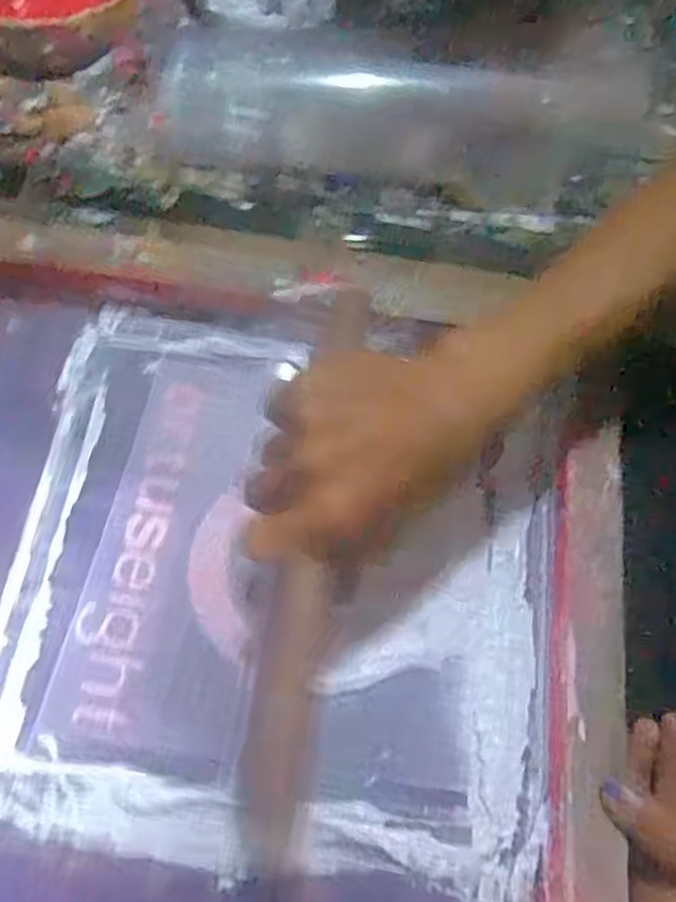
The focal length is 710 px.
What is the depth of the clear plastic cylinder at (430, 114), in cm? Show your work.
Opposite edges: (150, 108), (645, 121)
Actual span ≈ 37.5 cm
Span in pixels = √((645 - 150)² + (121 - 108)²) = 495 px
Distance = focal length · actual span / span in pixels = 710 · 37.5 / 495 = 53.8 cm
